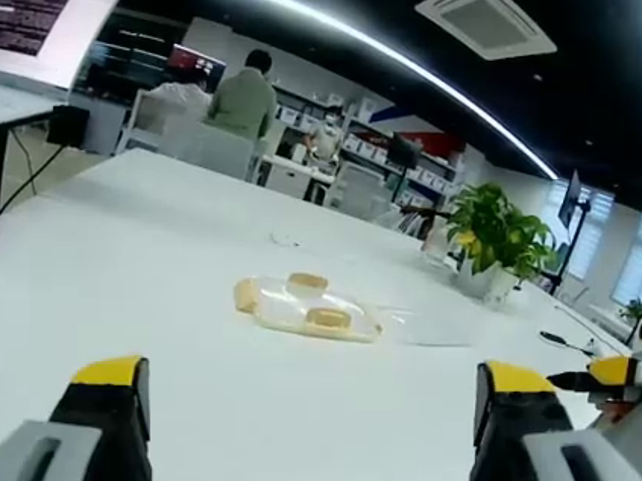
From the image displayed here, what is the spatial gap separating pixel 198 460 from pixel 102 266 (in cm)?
25.4

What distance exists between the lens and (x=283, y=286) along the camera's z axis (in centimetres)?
43.7

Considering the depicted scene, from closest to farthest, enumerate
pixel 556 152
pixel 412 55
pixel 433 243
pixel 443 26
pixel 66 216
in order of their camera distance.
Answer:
pixel 66 216 → pixel 433 243 → pixel 443 26 → pixel 412 55 → pixel 556 152

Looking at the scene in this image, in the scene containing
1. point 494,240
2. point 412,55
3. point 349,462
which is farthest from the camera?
point 412,55

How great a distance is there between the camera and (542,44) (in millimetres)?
1781

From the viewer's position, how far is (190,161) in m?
1.402

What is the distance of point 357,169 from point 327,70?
351.9 centimetres

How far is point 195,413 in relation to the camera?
0.200 meters

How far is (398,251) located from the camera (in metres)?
1.053

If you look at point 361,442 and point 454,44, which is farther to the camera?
point 454,44

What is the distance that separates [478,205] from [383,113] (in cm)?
569.6

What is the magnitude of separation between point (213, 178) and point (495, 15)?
2468 mm

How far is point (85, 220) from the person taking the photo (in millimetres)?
380

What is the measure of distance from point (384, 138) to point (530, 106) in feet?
10.313

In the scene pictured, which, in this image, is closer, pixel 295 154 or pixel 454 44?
pixel 454 44

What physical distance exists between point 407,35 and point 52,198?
405.6cm

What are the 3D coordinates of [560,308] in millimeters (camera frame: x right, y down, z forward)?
(1185, 364, 1233)

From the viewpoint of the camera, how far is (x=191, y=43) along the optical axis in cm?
463.3

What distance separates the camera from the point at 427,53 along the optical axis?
3.496 meters

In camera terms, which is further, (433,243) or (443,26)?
(443,26)

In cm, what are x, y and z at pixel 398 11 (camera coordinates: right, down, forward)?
(87.9, -251.0, 279.8)

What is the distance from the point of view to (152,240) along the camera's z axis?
0.428 meters

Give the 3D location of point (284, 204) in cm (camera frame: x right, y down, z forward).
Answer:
(-12.6, -12.5, 109.8)
